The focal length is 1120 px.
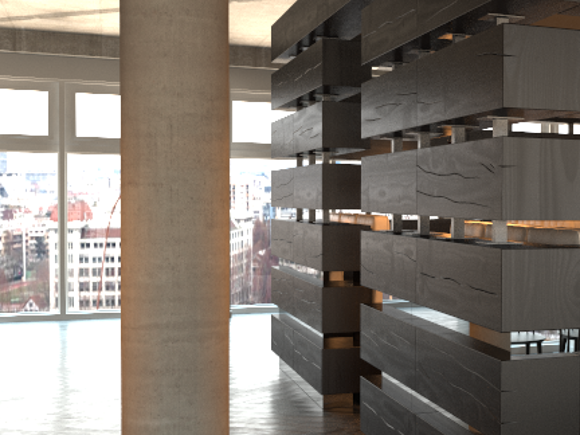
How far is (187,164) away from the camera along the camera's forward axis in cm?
633

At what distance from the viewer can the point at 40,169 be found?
14444 millimetres

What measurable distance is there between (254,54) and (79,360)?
4780 mm

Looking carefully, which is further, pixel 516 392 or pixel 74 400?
pixel 74 400

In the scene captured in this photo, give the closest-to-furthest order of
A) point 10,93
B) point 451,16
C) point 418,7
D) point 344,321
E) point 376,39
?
point 451,16, point 418,7, point 376,39, point 344,321, point 10,93

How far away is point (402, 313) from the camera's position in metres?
5.60

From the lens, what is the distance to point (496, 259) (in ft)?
13.0

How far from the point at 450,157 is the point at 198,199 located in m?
2.07

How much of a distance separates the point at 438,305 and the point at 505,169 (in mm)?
993

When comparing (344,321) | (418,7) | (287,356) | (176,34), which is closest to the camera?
(418,7)

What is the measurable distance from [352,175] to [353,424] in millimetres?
1554

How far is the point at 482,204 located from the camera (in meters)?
4.11

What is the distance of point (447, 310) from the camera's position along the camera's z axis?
458cm

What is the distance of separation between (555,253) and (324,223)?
164 inches

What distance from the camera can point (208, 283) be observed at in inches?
252

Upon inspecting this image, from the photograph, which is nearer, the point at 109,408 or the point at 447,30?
the point at 447,30

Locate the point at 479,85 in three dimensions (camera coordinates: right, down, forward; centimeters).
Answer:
(63, -48, 415)

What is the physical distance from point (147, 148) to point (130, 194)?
0.81ft

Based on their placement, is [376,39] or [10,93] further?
[10,93]

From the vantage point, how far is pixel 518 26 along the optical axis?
12.8 feet

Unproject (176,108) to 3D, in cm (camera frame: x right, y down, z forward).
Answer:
(-51, -54, 632)

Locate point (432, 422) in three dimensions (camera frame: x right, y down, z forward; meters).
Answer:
(0.56, 0.86, 4.89)

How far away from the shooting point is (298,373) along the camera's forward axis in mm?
8453
